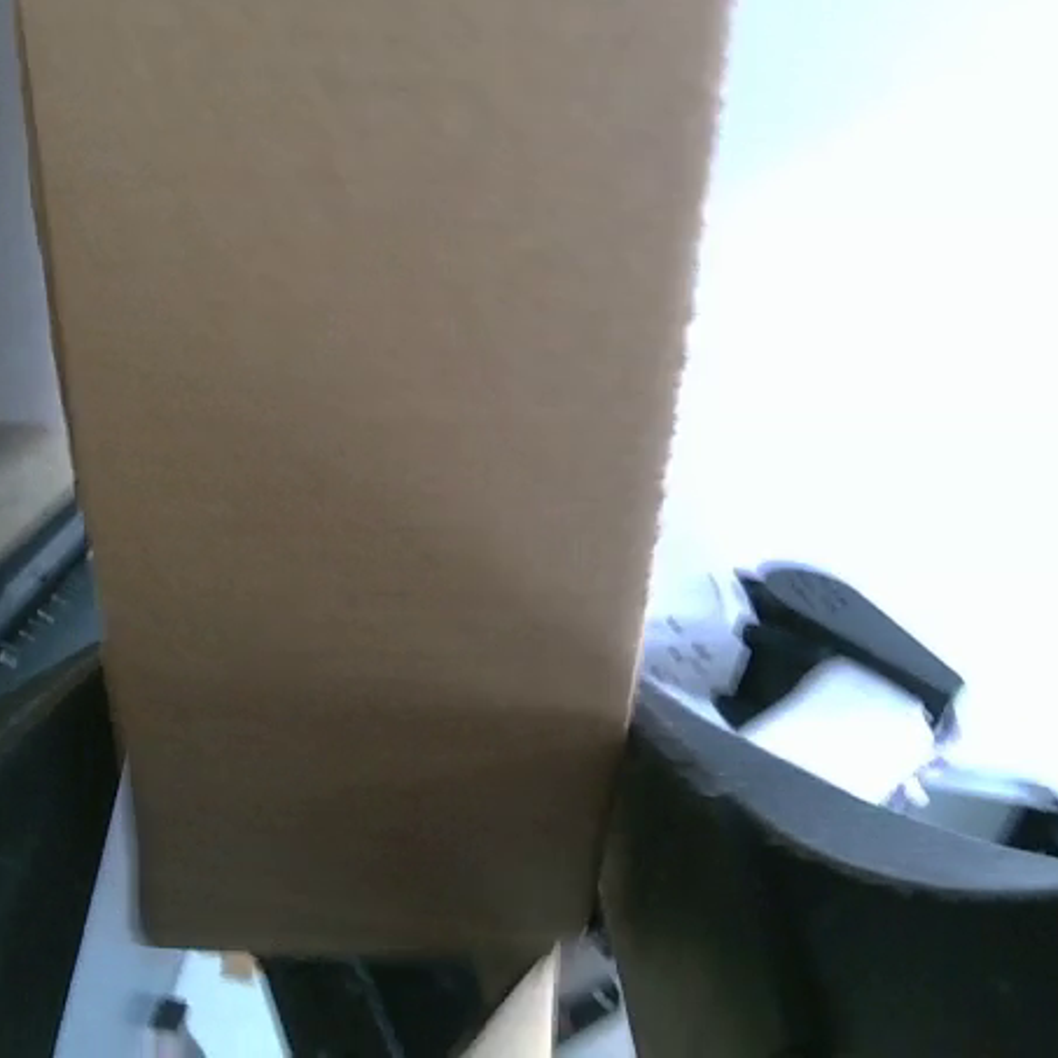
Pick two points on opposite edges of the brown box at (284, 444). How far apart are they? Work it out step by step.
Physical size ≈ 6.2 cm
Endpoints: (75, 444), (666, 444)
Apparent size = 666 - 75 = 591 px
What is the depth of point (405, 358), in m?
0.091
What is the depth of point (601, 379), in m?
0.093
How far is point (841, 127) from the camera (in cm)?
70.7
